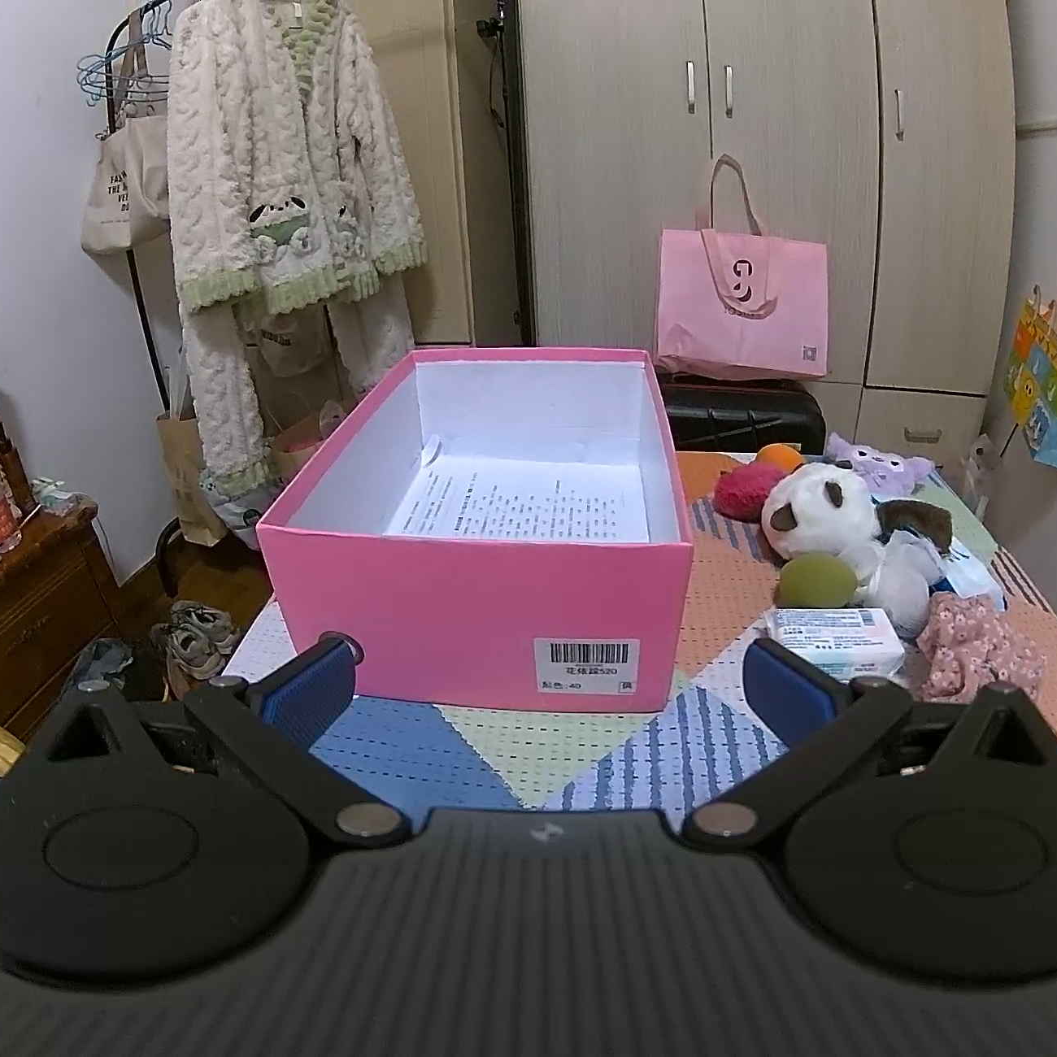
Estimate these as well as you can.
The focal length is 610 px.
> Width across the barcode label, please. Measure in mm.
49 millimetres
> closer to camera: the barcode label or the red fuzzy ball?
the barcode label
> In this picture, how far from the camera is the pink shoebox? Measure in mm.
270 millimetres
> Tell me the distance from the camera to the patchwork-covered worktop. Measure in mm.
282 millimetres
